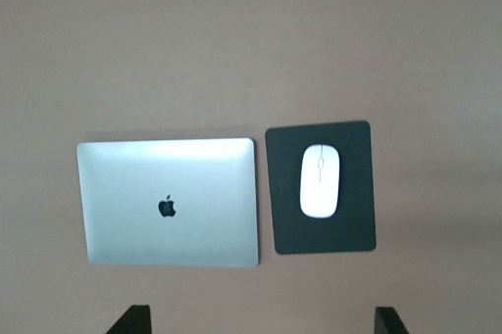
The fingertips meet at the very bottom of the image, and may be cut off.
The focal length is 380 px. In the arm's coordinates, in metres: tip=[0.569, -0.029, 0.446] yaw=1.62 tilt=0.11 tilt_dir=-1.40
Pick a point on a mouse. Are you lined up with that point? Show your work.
Mouse: at (321, 158)
Where the gripper would land: (311, 194)
Offset right in the image: about 0.016 m
Offset up in the image: about 0.056 m
Image right, in the arm's axes = (cos(yaw), sin(yaw)) = (cos(1.62), sin(1.62)) = (-0.049, 0.999)
Image up, in the arm's axes = (-sin(yaw), cos(yaw)) = (-0.999, -0.049)
Move = offset right * image right + offset up * image up = 0.016 * (-0.049, 0.999) + 0.056 * (-0.999, -0.049) = (-0.057, 0.013) m
Goal = tip + move = (0.569, -0.029) + (-0.057, 0.013) = (0.512, -0.016) m
Length of the move = sqrt((-0.057)^2 + 0.013^2) = 0.058 m
Lined up (within 0.02 m)? 0.058 >= 0.02, so no
